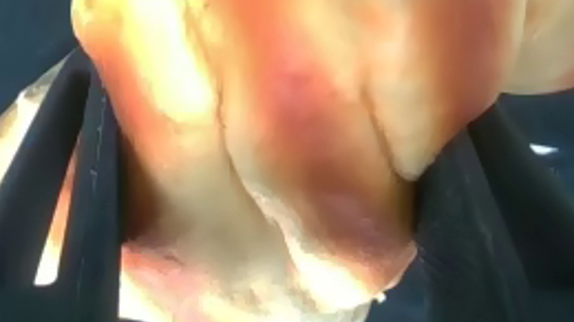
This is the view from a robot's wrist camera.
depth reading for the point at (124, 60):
10.6 centimeters
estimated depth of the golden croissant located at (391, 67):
10.0 centimeters
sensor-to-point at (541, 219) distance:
10.0 centimeters
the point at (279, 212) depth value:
11.2 centimeters
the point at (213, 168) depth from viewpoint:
11.0 centimeters
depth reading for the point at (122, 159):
11.4 centimeters
